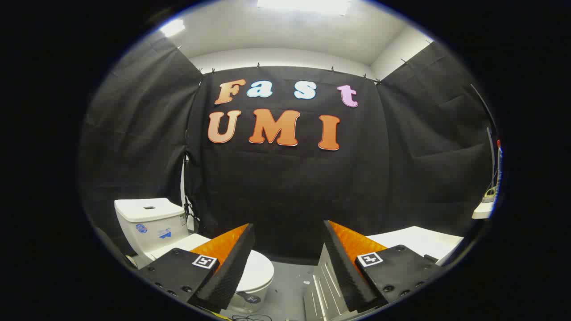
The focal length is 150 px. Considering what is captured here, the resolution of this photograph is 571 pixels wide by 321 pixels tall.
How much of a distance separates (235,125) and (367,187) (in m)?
1.340

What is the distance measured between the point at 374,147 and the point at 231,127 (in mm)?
1323

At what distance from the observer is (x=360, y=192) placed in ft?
3.711

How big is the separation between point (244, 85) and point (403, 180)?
6.248ft

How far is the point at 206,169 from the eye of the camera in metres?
1.273

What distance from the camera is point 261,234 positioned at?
3.984ft

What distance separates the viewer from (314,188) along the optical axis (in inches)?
45.39

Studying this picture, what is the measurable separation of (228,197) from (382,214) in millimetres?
1470

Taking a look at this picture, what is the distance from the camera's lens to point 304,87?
1.201m

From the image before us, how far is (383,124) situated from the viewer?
1146 mm

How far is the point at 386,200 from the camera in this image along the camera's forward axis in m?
1.121

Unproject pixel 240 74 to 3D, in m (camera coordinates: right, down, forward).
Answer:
(-0.545, -1.206, 1.278)

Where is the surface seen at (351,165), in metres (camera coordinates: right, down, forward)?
(0.521, -0.010, 1.141)

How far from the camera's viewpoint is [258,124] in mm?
1207

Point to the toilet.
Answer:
(154, 227)
